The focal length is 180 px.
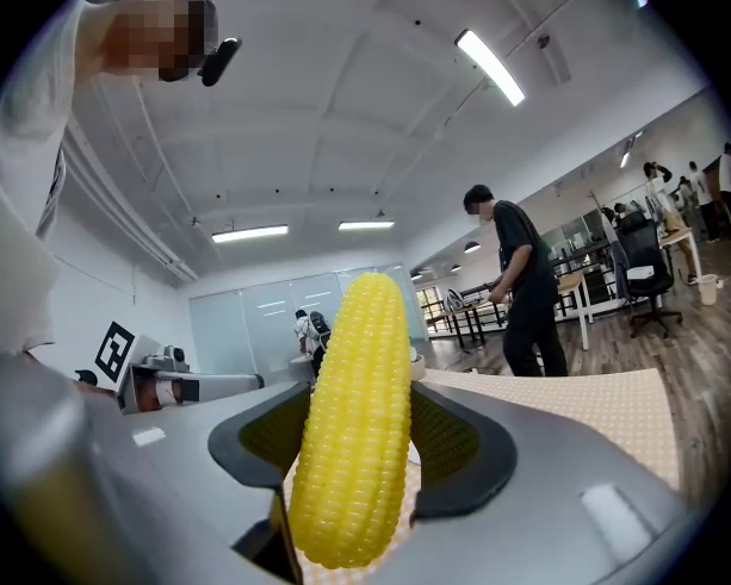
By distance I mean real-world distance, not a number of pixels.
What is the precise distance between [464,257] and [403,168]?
11.962 feet

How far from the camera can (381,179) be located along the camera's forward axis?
3.340 m

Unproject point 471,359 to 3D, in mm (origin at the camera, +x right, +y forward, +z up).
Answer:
(1572, 2370, -985)

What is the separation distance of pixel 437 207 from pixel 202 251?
17.191ft

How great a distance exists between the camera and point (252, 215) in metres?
2.915

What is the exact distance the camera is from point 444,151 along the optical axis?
2838 mm

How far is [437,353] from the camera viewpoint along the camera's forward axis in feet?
10.796

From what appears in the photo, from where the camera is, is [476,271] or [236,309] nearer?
[236,309]

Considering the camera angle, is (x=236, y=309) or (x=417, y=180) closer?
(x=236, y=309)

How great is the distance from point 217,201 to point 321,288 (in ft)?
8.617

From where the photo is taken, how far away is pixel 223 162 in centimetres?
181.7

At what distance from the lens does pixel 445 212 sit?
361.0cm

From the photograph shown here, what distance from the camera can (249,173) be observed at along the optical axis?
2.202 metres

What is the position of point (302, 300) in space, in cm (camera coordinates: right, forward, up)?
(-131.4, 360.6, -17.6)

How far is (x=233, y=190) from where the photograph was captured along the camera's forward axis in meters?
2.337

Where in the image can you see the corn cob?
(355, 437)

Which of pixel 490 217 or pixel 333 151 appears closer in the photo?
pixel 490 217

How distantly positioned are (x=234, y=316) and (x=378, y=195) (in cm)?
400.0
